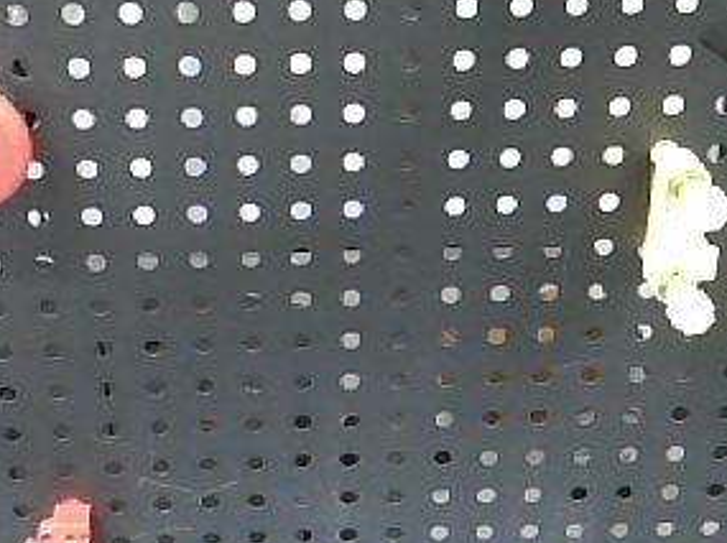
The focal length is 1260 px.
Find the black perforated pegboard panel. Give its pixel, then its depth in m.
(103, 235), 0.382 m
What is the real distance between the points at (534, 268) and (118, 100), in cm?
13.9
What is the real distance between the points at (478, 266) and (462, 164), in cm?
3.5
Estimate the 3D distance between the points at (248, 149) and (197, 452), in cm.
11.1
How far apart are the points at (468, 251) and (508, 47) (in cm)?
6.7
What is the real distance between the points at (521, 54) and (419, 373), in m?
0.11
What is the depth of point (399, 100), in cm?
36.8
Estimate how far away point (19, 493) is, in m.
0.42
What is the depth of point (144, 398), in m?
0.41
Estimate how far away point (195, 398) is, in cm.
41.1
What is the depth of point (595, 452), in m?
0.43
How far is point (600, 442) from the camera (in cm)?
42.3
